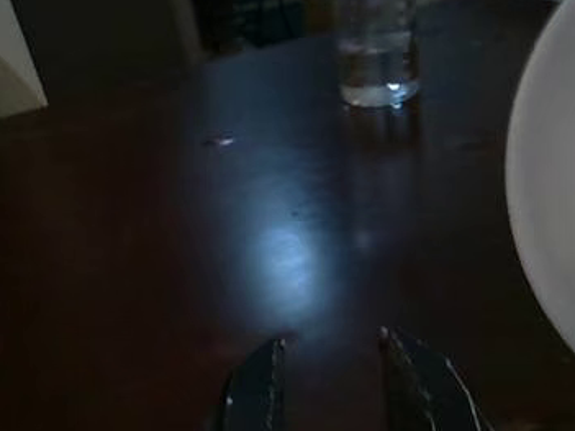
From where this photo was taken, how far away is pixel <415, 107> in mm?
554 millimeters.
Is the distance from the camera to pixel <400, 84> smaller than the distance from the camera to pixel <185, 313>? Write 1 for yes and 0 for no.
0
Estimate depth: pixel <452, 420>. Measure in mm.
81 millimeters.
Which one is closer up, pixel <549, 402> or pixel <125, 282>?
Pixel <549, 402>.
